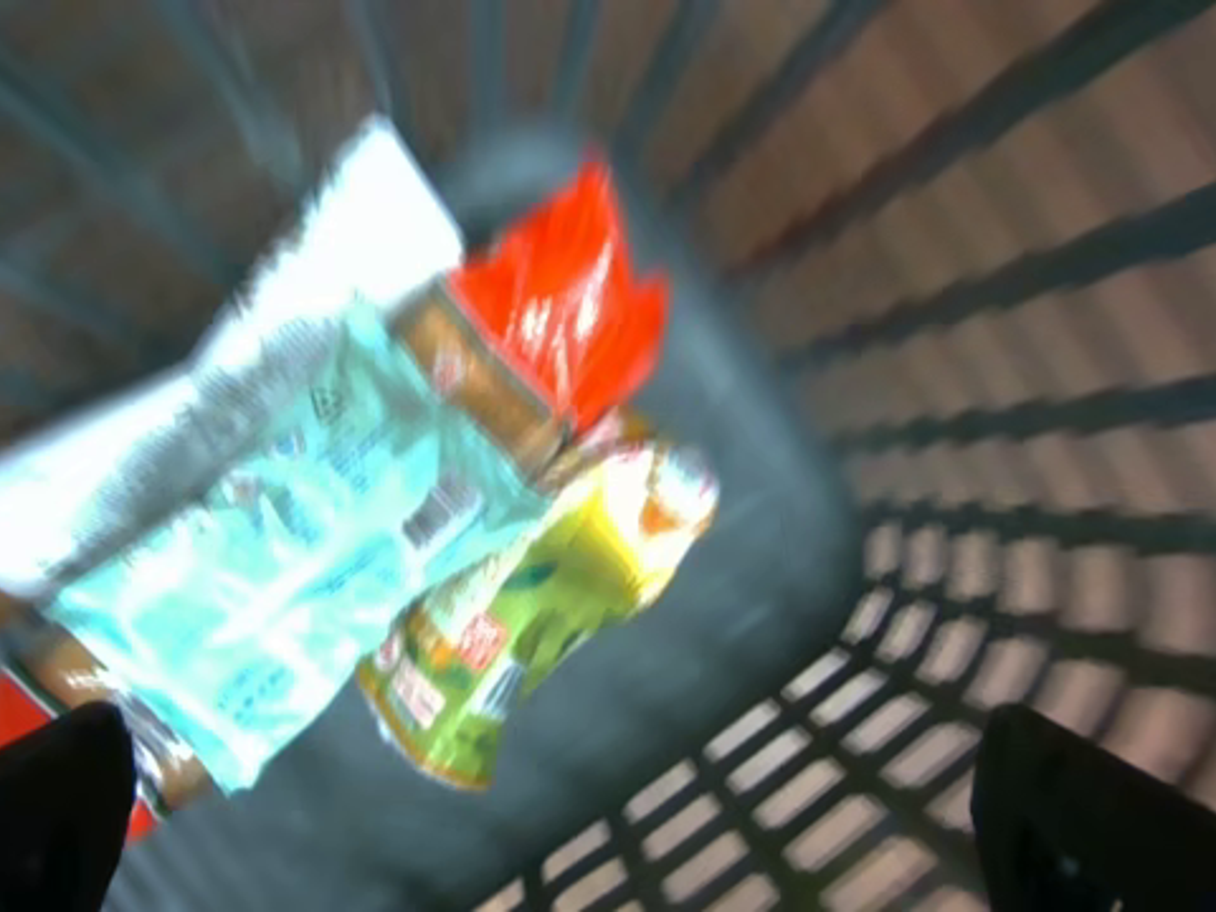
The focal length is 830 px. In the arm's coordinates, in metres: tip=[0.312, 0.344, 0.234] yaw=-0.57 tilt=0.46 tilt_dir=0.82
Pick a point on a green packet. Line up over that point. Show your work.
Green packet: at (482, 637)
Where the gripper would land: (489, 566)
Error right in the picture ~ -0.003 m
Error up in the picture ~ -0.022 m
Picture right, in the arm's axes = (cos(yaw), sin(yaw)) = (cos(-0.57), sin(-0.57)) = (0.842, -0.540)
Picture up, in the arm's axes = (-sin(yaw), cos(yaw)) = (0.540, 0.842)
Move = error right * picture right + error up * picture up = -0.003 * (0.842, -0.540) + (-0.022) * (0.540, 0.842) = (-0.014, -0.017) m
New position = tip + move = (0.312, 0.344) + (-0.014, -0.017) = (0.298, 0.327) m
Length of the move = sqrt((-0.014)**2 + (-0.017)**2) = 0.022 m
Lined up before moving (within 0.02 m)? 0.022 >= 0.02, so no
